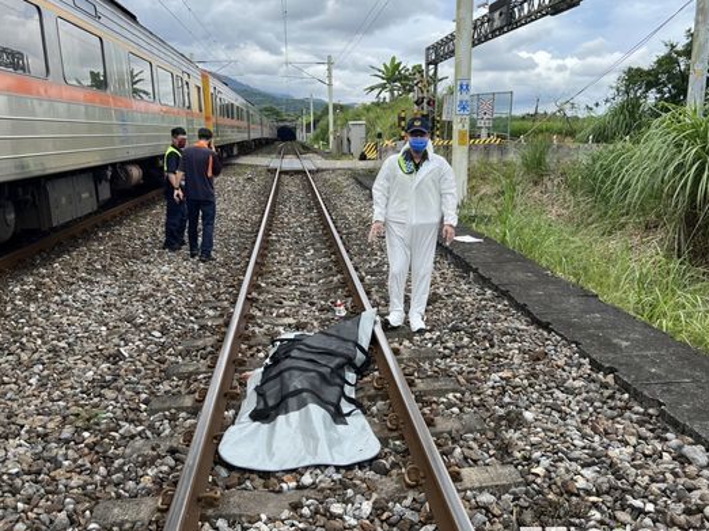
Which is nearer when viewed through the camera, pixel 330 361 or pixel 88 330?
pixel 330 361

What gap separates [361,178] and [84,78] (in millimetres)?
10240

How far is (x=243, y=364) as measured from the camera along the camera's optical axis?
4141 mm

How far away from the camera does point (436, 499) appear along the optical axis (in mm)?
2585

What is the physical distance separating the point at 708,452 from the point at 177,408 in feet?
9.24

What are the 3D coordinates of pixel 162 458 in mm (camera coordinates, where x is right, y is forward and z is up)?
(-955, 3046, -959)

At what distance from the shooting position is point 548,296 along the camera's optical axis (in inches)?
218

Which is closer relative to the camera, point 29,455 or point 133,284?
point 29,455

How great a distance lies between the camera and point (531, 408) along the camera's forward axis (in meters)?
3.52

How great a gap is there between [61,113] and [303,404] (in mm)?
5688

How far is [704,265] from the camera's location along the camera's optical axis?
6.32m

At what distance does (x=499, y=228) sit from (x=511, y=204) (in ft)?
3.38

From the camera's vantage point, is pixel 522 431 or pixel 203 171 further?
pixel 203 171

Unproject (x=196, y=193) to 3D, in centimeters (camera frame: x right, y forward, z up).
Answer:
(-194, 747, 88)

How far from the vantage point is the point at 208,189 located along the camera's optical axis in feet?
24.6

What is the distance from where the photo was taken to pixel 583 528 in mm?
2500

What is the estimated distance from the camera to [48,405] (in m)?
3.62

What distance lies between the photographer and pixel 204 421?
314 centimetres

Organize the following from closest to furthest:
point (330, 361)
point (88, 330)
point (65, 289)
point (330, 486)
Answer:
point (330, 486)
point (330, 361)
point (88, 330)
point (65, 289)

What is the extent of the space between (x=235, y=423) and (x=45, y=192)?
213 inches

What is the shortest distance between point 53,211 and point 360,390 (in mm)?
5557

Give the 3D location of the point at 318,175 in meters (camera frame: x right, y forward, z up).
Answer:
(-1.21, 20.61, 3.04)

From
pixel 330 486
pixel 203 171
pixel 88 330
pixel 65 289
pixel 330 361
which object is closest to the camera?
pixel 330 486
